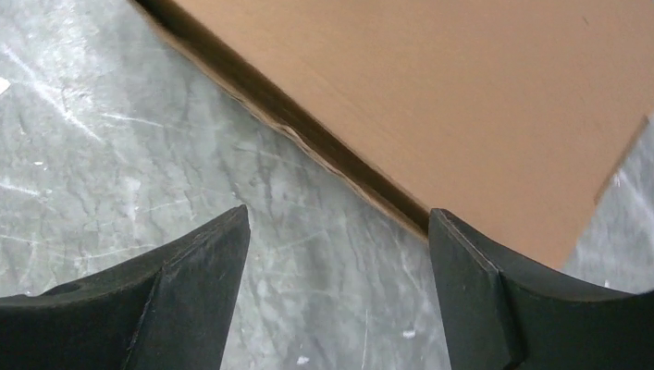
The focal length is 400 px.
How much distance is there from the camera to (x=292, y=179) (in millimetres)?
238

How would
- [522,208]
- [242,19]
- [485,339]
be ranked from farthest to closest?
1. [522,208]
2. [242,19]
3. [485,339]

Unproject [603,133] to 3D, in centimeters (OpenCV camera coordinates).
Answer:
(14.9, -2.7, 20.4)

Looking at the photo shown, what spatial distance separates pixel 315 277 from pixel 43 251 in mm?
143

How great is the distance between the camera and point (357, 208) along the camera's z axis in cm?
24.5

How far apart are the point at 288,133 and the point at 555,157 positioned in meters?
0.137

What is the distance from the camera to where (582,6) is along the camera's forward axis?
0.665ft

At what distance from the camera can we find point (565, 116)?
20.0 cm

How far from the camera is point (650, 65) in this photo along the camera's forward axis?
210 mm

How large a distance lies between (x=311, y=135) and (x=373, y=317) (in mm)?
123

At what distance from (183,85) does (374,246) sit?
14.5 centimetres

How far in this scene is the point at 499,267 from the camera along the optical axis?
8.5cm

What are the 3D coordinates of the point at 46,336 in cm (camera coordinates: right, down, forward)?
(-3.7, 2.0, 5.6)

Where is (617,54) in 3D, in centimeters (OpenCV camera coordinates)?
(16.0, -7.2, 20.6)

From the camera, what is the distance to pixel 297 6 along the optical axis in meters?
0.176

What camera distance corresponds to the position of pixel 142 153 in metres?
0.224

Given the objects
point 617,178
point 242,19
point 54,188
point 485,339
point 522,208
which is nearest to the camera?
point 485,339

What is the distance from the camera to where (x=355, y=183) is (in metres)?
0.197

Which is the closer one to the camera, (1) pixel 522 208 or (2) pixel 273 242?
(1) pixel 522 208

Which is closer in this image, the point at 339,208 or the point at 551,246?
the point at 551,246

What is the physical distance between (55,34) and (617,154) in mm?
307

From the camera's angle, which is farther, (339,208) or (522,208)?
(339,208)

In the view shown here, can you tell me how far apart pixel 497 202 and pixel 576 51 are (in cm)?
9.4
